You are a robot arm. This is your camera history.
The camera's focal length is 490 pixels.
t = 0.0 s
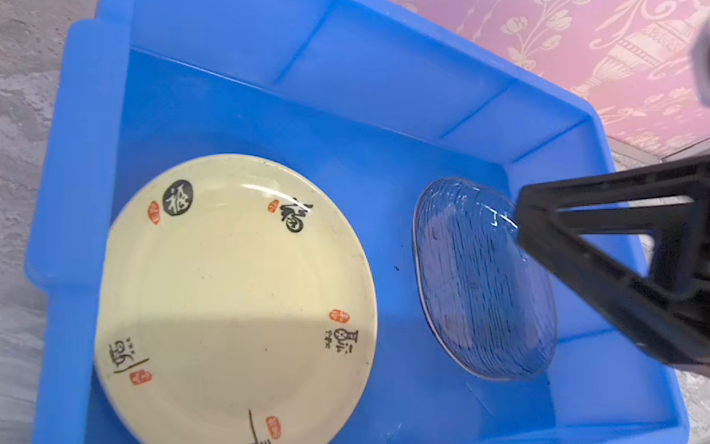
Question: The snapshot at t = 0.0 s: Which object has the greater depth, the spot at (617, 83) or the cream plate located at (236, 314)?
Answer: the spot at (617, 83)

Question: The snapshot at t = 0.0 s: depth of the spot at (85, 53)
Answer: 6.9 inches

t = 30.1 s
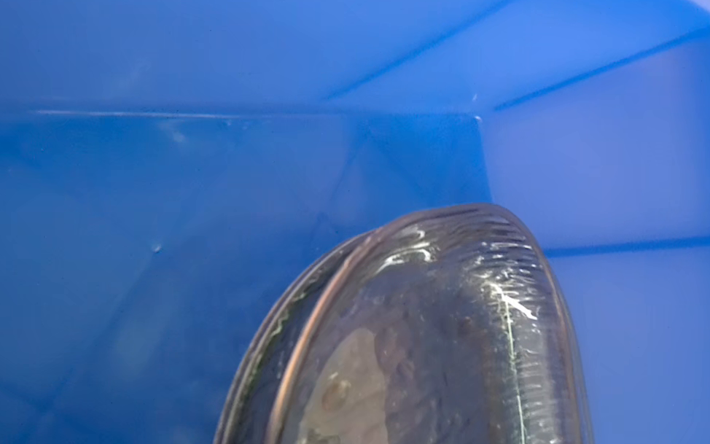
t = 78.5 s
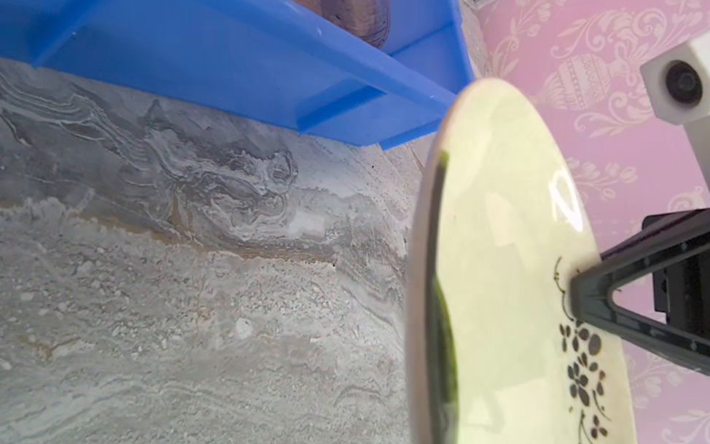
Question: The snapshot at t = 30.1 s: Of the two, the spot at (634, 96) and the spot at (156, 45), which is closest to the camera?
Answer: the spot at (156, 45)

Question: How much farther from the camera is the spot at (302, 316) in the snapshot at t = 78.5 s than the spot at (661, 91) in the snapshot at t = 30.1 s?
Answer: 5.8 inches

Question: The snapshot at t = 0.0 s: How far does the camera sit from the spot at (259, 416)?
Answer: 9.9 inches

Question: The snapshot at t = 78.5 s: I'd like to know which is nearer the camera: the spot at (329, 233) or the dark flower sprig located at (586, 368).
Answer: the dark flower sprig located at (586, 368)

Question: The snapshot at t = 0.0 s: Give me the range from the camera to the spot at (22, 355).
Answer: 8.7 inches

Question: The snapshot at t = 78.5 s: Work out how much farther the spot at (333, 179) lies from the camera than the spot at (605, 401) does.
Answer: 5.9 inches

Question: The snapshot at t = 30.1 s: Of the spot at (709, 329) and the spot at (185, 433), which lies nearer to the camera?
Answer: the spot at (185, 433)

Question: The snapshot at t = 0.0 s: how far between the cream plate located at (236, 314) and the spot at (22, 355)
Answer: 3.5 inches

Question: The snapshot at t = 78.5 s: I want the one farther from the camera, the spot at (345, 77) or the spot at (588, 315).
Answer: the spot at (345, 77)

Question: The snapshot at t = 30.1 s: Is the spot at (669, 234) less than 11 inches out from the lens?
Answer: yep

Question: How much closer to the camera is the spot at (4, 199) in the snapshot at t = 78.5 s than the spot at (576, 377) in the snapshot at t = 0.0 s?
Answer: 7.4 inches

